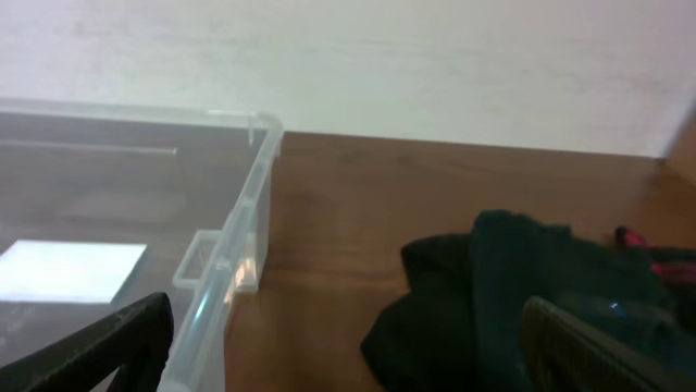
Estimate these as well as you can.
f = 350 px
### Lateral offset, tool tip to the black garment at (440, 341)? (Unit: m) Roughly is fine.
Right by 0.07 m.

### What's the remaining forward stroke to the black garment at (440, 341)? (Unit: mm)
118 mm.

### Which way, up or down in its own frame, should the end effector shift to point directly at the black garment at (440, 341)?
Down.

